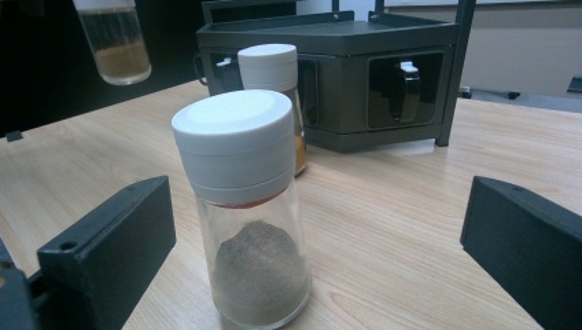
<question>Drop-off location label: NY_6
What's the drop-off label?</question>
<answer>NY_6</answer>
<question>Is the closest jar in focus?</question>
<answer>Yes, reasonably sharp</answer>
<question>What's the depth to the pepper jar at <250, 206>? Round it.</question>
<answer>approximately 6 inches</answer>
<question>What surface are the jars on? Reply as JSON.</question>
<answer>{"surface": "light wood-grain table"}</answer>
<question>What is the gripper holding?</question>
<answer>The gripper isn't holding anything; its jaws are open on either side of a jar.</answer>
